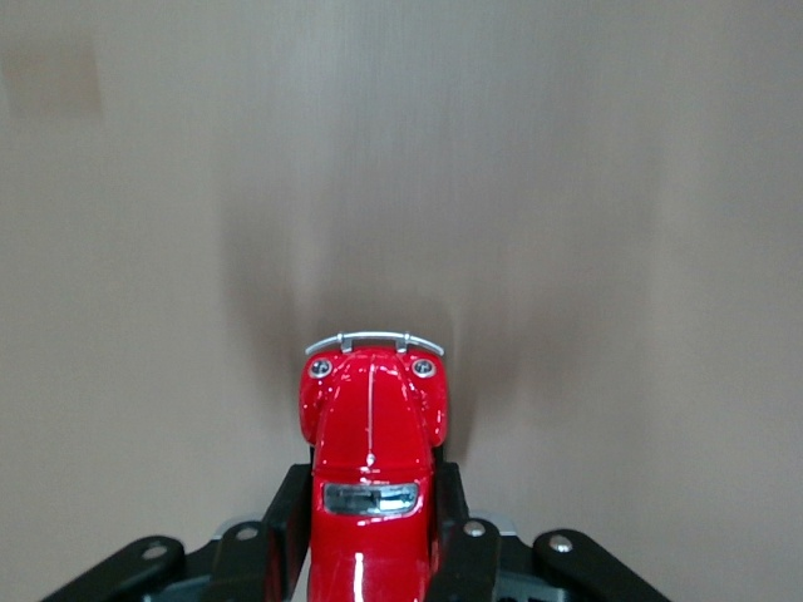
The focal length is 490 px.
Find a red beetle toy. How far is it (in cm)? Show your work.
Pixel: (374, 398)
Endpoints: (313, 467), (433, 467)
Size in pixels = 433 - 313 = 120 px
Real size: about 3.3 cm
Depth = focal length * real size / size in pixels = 490 * 3.3 / 120 = 13.5 cm
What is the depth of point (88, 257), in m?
0.157
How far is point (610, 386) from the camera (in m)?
0.160
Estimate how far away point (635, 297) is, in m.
0.156
